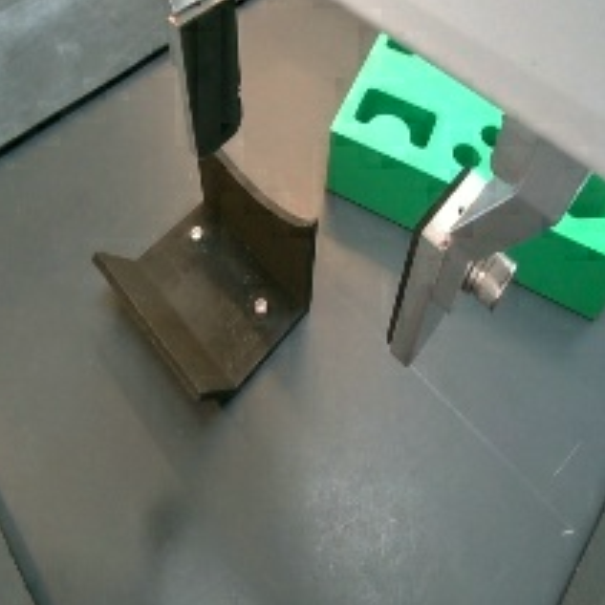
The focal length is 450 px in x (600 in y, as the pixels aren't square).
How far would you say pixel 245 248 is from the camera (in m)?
0.36

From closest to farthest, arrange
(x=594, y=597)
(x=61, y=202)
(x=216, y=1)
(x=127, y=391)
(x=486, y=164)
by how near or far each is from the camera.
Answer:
(x=216, y=1), (x=594, y=597), (x=127, y=391), (x=486, y=164), (x=61, y=202)

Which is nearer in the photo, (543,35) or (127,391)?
(543,35)

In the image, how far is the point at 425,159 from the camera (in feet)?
1.15

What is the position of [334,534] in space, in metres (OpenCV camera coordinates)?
(0.019, 0.107, 0.275)

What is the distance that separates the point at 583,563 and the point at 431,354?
13.0 cm

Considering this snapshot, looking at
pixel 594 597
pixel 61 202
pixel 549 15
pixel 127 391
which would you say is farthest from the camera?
pixel 61 202

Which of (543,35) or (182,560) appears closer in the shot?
(543,35)

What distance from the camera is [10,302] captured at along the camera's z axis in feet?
1.11

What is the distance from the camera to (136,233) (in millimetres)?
373

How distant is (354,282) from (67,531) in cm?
23.9

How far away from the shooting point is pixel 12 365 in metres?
0.31

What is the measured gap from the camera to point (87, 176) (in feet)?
1.31

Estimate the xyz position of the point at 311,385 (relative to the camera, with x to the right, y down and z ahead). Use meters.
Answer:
(0.006, 0.044, 0.319)

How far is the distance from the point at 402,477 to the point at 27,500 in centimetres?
24.1

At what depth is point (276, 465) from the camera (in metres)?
0.29

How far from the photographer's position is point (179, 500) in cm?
27.9

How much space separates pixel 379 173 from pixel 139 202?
208mm

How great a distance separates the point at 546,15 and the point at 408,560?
0.837 ft

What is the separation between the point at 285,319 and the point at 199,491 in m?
0.11

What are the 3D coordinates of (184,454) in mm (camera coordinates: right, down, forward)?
(-78, 76, 292)

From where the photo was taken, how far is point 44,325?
0.33m
